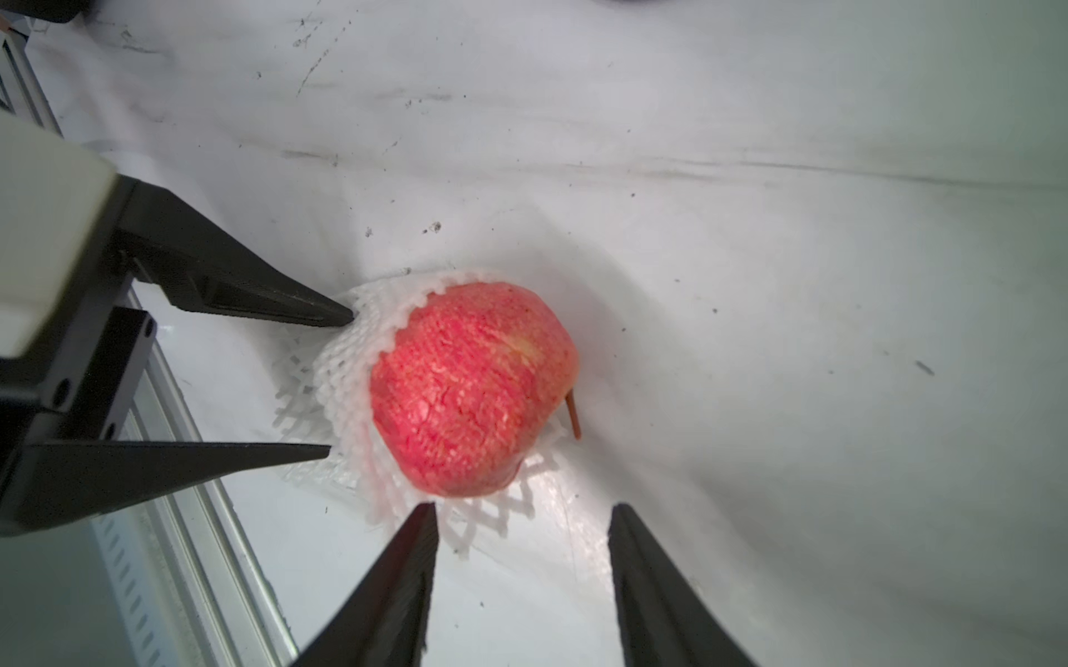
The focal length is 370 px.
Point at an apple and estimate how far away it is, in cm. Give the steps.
Position in the image: (473, 381)
Edge pixels: (419, 307), (523, 458)
Apparent size = sqrt((523 - 419)^2 + (458 - 307)^2) = 183 px
True size ≈ 5.1 cm
Depth = focal length * true size / apparent size = 370 * 5.1 / 183 = 10.3 cm
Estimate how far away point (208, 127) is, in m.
0.240
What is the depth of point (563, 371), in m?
0.111
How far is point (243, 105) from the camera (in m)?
0.227
